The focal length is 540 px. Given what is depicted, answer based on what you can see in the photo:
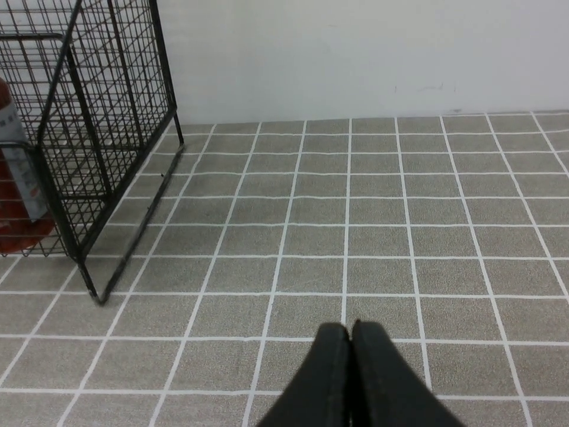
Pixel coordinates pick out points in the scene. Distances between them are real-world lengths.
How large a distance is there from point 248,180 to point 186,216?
69mm

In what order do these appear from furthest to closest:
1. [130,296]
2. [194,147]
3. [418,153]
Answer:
[194,147] > [418,153] > [130,296]

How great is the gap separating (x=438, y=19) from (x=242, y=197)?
0.861 ft

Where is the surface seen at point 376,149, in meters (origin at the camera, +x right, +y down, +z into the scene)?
(0.089, -0.063, 0.517)

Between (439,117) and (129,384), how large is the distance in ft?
1.353

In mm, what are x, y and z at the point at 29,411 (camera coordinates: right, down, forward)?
(-135, 106, 299)

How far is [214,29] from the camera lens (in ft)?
1.771

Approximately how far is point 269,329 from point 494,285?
0.151m

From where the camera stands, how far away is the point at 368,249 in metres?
0.390

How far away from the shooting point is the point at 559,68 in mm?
539

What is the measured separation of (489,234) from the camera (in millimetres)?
393

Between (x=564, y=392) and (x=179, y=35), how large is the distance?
45.7 centimetres

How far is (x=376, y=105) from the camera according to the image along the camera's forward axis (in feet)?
1.883

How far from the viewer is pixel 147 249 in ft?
1.350

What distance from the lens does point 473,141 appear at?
51.6cm

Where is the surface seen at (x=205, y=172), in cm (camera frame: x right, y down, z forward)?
(-7.1, -3.8, 50.2)

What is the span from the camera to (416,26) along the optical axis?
0.524 meters

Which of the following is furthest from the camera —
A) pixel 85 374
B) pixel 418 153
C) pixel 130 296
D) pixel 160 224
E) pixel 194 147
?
pixel 194 147

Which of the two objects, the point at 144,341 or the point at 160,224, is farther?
the point at 160,224

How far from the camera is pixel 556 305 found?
0.328 metres

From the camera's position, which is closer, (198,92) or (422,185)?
(422,185)

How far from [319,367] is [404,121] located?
503 mm

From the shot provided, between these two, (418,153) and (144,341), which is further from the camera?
(418,153)
